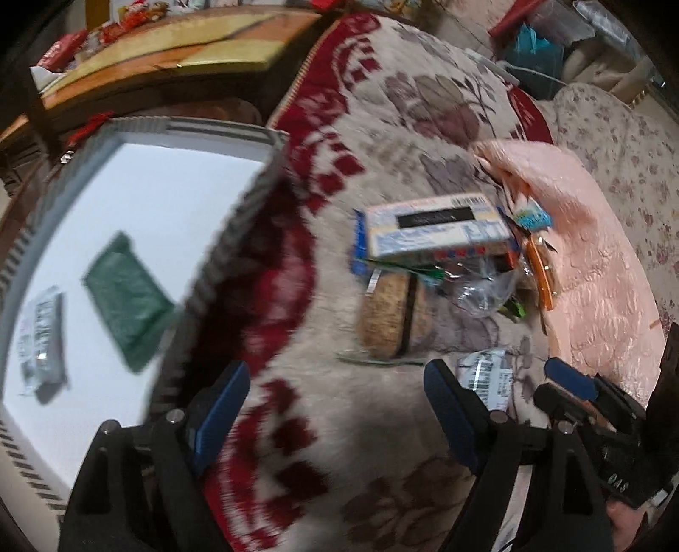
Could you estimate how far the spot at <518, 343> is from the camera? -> 0.196 m
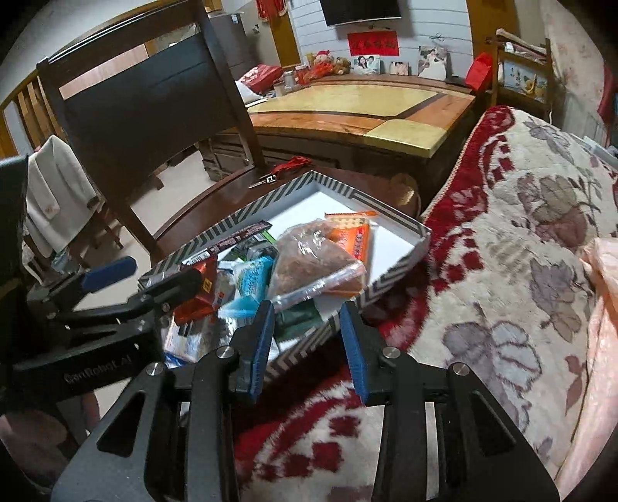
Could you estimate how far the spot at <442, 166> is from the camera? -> 0.492 m
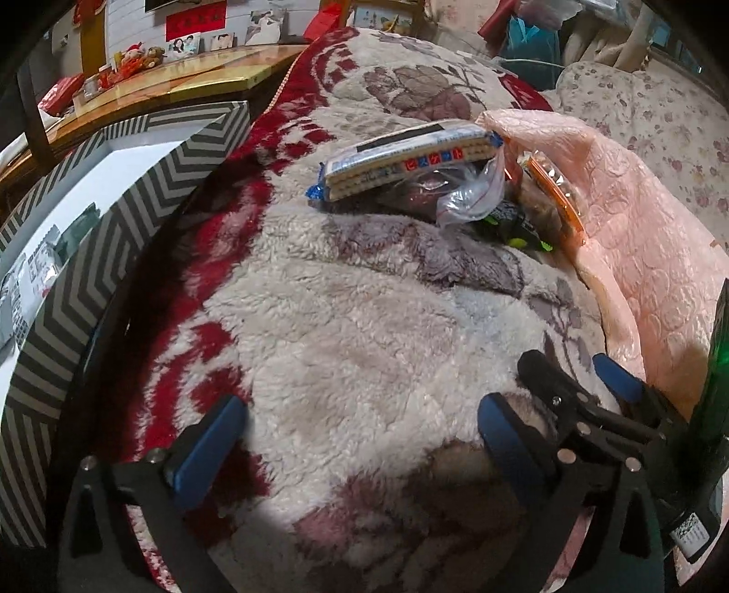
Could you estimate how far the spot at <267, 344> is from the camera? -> 0.119 m
